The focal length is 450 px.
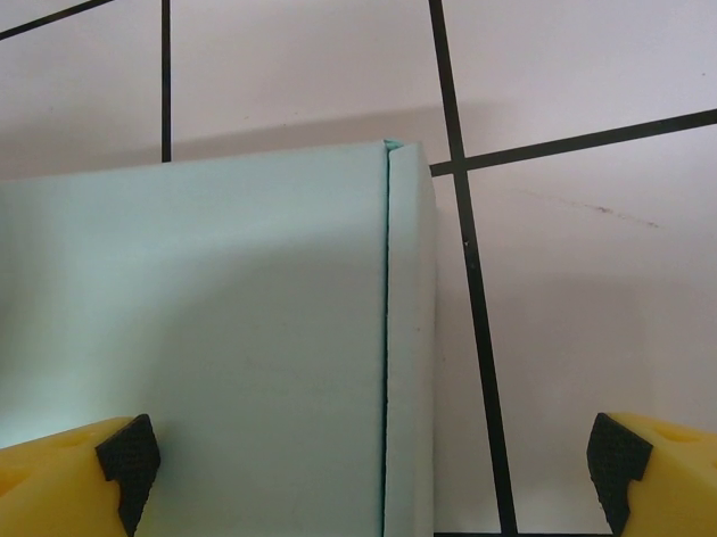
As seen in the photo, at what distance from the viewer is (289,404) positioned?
0.304 ft

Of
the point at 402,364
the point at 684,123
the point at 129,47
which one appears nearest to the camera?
the point at 402,364

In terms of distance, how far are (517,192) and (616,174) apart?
0.025 meters

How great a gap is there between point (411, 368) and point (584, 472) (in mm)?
57

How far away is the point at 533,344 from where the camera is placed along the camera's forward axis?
11.6 centimetres

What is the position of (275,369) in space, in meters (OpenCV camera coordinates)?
(-0.017, 0.021, 0.094)

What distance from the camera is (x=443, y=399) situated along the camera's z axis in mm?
120

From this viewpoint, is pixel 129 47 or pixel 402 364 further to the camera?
pixel 129 47

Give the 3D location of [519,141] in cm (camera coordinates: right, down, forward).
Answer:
(4.5, -3.6, 12.6)

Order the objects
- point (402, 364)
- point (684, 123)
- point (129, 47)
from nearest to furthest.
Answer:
1. point (402, 364)
2. point (684, 123)
3. point (129, 47)

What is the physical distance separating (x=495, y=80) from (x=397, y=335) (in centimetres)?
8.6

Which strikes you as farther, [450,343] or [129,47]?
[129,47]

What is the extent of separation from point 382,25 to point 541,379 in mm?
117

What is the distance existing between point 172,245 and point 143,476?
0.165ft

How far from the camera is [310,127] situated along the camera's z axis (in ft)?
0.478

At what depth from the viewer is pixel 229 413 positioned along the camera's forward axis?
9.6cm

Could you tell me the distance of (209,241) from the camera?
0.103m

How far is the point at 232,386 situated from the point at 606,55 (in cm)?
13.0

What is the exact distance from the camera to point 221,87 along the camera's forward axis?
6.25 inches

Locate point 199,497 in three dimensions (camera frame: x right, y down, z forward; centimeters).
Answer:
(-3.5, 5.0, 9.7)

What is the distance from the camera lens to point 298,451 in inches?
3.58

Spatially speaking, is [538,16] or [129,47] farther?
[129,47]

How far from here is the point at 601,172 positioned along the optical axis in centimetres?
11.9
